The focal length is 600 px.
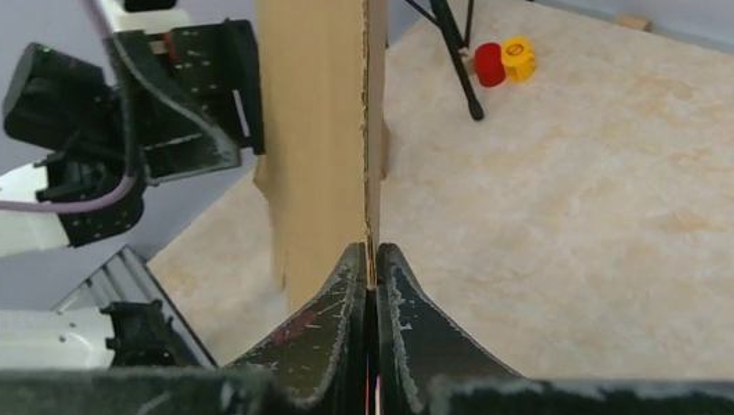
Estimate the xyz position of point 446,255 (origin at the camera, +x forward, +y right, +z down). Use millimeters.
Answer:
(702, 93, 55)

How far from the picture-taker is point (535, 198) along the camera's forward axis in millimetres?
702

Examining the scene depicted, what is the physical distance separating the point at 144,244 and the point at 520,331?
2.002 feet

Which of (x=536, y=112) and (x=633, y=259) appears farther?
(x=536, y=112)

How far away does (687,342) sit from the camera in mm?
544

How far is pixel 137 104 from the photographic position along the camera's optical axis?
1.230 feet

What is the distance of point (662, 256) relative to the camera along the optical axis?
0.600 meters

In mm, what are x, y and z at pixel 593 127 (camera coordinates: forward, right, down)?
(730, 282, -99)

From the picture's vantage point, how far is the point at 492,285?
0.657 m

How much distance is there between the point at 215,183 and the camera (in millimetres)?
970

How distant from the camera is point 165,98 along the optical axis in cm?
36.4

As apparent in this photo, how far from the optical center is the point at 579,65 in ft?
2.639

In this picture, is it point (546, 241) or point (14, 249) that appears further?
point (546, 241)

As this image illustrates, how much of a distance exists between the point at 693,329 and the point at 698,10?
0.434 metres

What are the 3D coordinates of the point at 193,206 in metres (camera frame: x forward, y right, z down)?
(0.967, -0.276, -0.002)

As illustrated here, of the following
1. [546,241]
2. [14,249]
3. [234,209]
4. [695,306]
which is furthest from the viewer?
[234,209]

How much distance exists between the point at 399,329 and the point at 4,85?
0.792 m

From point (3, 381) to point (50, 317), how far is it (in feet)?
2.067

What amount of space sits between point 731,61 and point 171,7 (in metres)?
0.657

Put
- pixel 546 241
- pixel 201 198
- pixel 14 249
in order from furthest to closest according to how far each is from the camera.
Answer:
pixel 201 198 → pixel 546 241 → pixel 14 249

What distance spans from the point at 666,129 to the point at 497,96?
230mm

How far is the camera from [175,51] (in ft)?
1.325

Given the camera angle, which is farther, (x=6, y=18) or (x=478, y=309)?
(x=6, y=18)
